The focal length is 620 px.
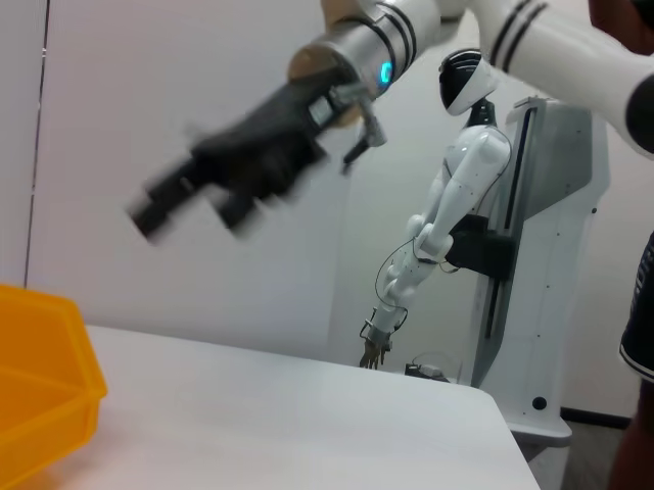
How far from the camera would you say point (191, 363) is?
0.71m

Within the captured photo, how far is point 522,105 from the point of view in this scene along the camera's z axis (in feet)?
6.56

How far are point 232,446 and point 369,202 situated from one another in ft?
7.01

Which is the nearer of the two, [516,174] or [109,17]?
[109,17]

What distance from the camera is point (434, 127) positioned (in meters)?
2.56

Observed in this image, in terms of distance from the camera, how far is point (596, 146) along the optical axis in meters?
1.89

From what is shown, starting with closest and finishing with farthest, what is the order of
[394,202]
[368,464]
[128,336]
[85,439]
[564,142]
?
[85,439] < [368,464] < [128,336] < [564,142] < [394,202]

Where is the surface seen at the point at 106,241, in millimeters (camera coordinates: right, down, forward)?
(-276, -8, 811)

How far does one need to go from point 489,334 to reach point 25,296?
68.64 inches

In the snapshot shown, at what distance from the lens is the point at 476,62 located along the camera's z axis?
1.97 meters

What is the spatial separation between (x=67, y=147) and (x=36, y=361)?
0.42m

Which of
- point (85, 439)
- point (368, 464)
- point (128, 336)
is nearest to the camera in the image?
point (85, 439)

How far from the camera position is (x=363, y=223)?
262.0 centimetres

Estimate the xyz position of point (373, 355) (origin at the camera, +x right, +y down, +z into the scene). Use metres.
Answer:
(0.175, 0.357, 2.050)

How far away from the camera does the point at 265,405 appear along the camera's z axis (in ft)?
2.02

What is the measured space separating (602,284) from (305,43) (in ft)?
7.68

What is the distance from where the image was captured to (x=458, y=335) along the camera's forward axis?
2.70 meters

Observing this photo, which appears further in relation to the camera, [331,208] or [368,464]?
[331,208]

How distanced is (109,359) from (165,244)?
0.18 m

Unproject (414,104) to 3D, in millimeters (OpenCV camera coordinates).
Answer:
(385, -587, 2552)

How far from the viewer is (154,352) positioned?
729 millimetres

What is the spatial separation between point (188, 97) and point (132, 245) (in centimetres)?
20.3

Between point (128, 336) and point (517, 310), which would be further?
point (517, 310)
